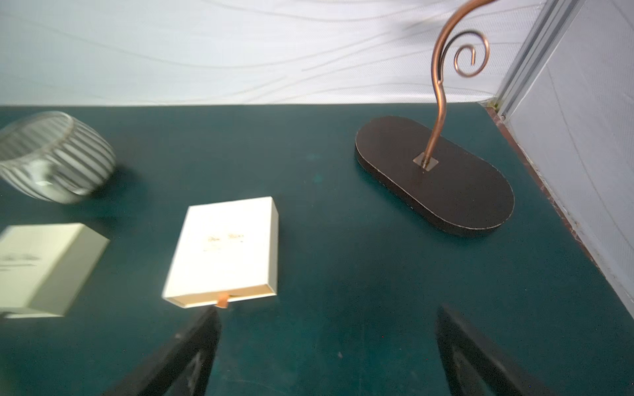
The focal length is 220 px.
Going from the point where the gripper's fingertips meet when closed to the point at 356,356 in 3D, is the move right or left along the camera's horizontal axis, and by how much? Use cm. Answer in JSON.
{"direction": "right", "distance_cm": 3.0}

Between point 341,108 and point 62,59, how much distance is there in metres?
0.539

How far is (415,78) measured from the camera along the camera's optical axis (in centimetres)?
41.9

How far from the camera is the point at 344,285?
23.9cm

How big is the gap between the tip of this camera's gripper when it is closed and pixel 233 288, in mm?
139

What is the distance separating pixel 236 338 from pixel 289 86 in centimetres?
39.5

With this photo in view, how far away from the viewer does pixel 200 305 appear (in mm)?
228

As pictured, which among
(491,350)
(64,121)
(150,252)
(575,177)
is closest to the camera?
(491,350)

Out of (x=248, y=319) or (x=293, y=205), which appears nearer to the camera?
(x=248, y=319)

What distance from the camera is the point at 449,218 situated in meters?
0.266

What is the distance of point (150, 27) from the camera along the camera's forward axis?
1.233 feet

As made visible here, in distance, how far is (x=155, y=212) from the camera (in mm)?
299

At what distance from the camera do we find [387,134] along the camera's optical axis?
360 millimetres

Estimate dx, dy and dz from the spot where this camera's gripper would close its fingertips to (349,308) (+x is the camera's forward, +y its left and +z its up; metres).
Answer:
(0.132, -0.027, -0.056)

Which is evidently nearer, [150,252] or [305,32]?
[150,252]

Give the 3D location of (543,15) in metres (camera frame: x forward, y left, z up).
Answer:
(0.346, -0.352, 0.263)

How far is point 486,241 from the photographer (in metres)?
0.268

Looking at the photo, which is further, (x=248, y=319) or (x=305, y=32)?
(x=305, y=32)

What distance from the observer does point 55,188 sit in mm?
260

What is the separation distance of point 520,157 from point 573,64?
13.6 cm

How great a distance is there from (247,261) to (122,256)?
0.169 m

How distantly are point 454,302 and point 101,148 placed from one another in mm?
472

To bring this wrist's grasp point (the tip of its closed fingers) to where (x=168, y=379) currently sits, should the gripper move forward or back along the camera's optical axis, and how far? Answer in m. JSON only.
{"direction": "back", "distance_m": 0.031}

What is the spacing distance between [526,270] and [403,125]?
0.244 metres

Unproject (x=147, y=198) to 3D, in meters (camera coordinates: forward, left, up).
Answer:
(0.314, 0.242, -0.004)

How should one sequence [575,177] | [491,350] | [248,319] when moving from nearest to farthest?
[491,350] → [248,319] → [575,177]

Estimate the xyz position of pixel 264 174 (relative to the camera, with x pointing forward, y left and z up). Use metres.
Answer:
(0.338, 0.080, 0.030)
